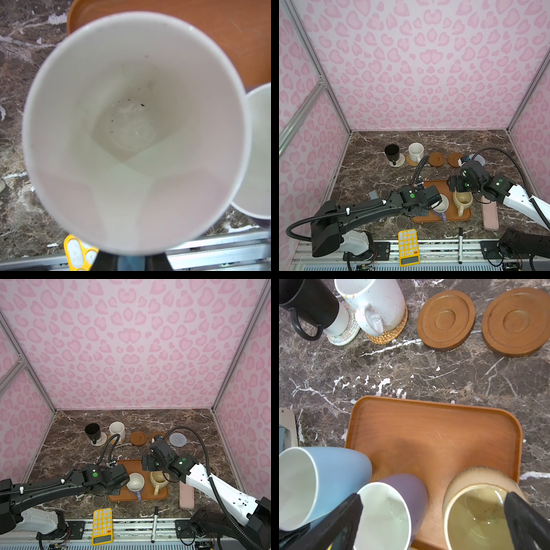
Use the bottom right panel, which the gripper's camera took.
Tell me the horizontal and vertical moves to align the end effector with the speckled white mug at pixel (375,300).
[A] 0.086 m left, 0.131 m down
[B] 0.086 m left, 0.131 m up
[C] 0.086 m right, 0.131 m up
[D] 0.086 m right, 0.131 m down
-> [B] 0.086 m left, 0.131 m up
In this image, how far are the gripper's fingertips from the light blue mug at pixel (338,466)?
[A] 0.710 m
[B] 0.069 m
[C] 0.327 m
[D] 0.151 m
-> [D] 0.151 m
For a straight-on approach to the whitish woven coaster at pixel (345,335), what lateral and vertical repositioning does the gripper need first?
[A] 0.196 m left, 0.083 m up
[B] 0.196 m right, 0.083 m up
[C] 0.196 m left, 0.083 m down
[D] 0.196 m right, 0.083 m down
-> [A] 0.196 m left, 0.083 m up
